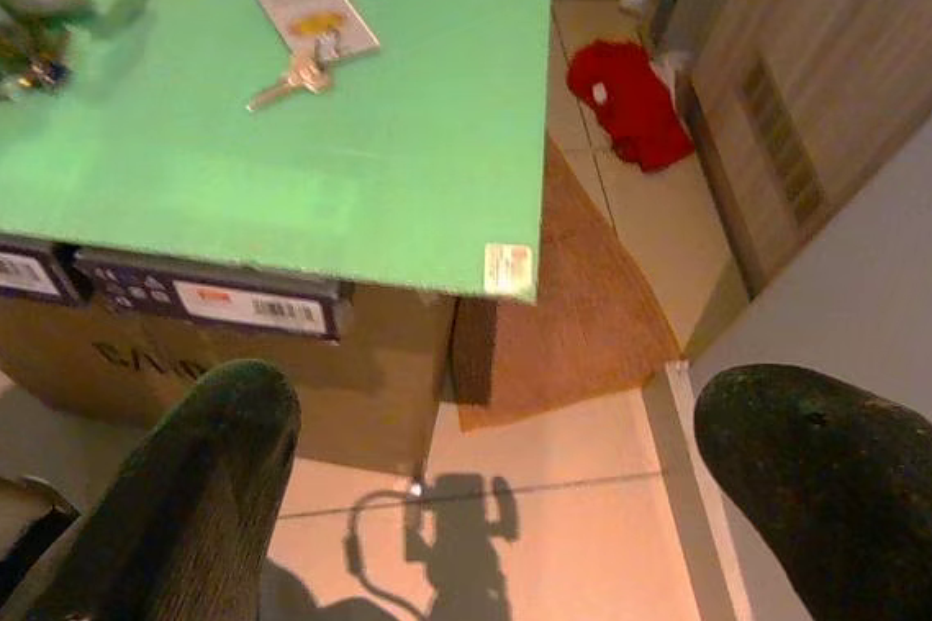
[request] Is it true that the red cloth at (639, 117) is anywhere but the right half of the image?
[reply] no
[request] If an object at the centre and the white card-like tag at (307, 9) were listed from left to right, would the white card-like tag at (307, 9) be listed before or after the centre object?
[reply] before
